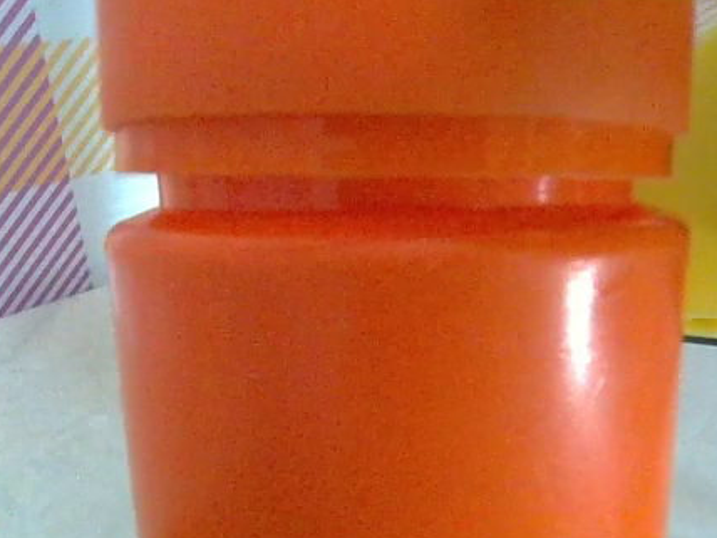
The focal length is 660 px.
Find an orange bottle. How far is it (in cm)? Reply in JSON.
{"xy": [397, 292], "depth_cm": 4.7}
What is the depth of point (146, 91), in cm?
5.1
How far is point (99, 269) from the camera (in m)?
0.481
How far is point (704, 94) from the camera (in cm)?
10.8
